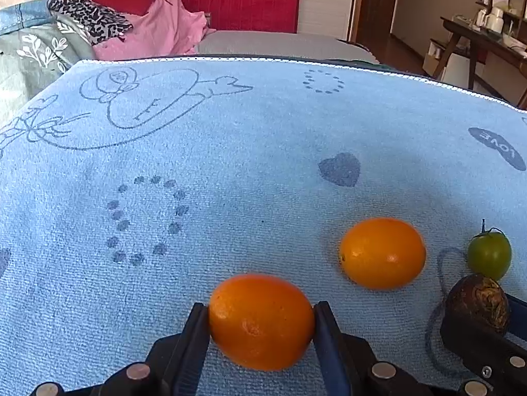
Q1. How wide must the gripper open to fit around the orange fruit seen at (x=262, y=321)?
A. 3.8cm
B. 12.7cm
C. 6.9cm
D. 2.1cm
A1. A. 3.8cm

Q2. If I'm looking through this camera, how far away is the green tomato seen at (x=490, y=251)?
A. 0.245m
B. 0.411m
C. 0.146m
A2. C. 0.146m

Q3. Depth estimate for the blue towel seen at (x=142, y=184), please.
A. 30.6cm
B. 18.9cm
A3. B. 18.9cm

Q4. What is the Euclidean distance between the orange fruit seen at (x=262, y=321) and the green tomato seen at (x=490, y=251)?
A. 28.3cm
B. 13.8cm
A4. B. 13.8cm

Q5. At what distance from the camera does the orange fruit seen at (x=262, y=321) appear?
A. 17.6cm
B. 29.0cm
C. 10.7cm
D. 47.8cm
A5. C. 10.7cm

